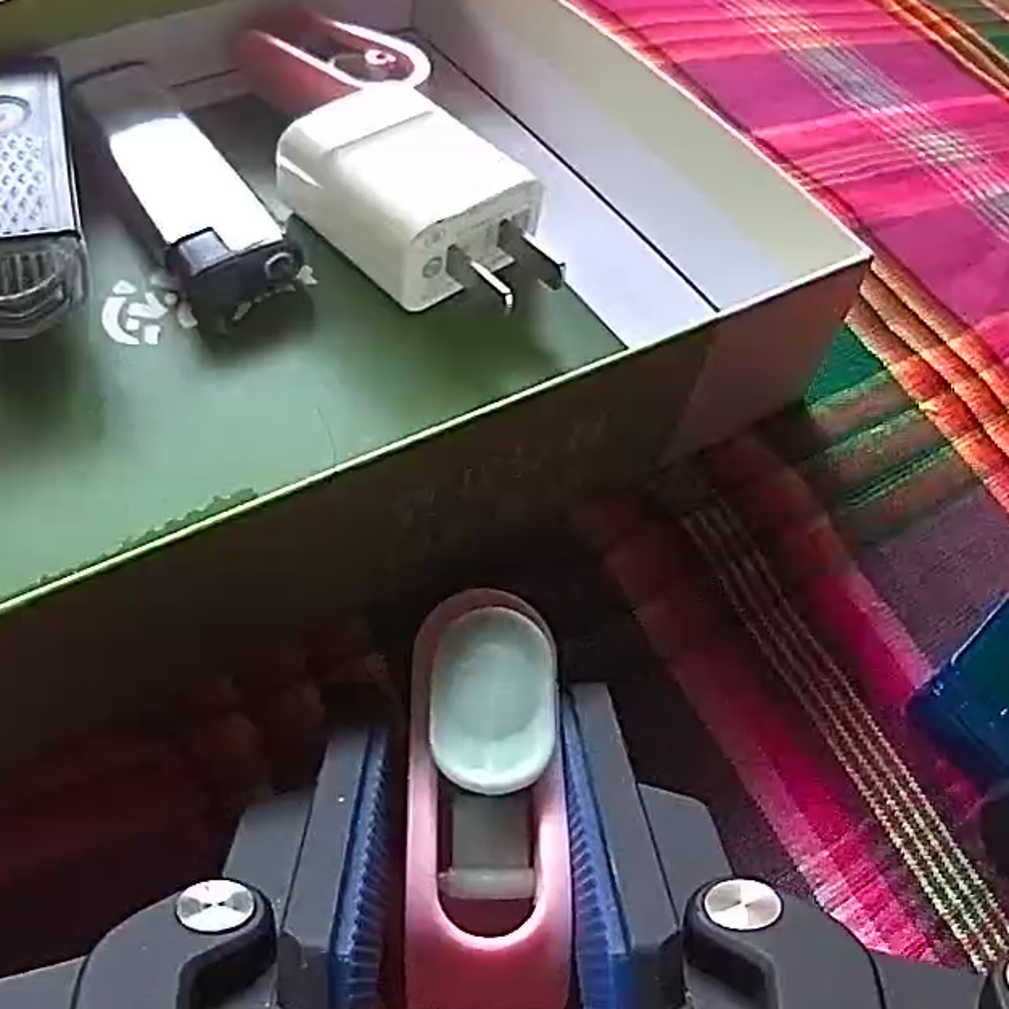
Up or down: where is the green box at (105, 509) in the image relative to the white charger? down
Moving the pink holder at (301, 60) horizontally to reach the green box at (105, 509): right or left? left
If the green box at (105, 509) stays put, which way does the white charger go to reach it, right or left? left
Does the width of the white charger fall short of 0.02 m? nope
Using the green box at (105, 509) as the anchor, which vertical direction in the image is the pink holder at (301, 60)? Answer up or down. up
